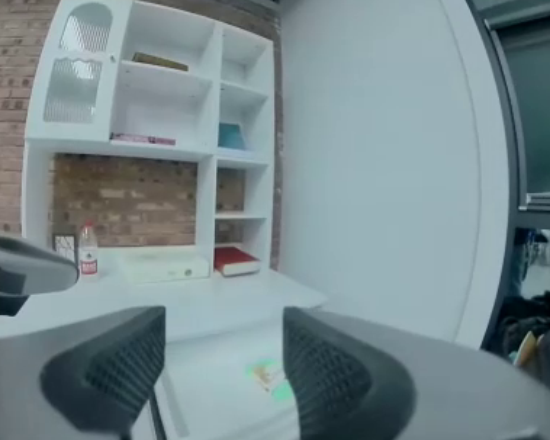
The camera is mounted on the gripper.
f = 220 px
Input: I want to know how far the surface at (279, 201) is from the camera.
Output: 1.447 m
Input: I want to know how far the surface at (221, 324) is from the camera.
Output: 0.541 m
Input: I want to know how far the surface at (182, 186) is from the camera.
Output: 1.052 m
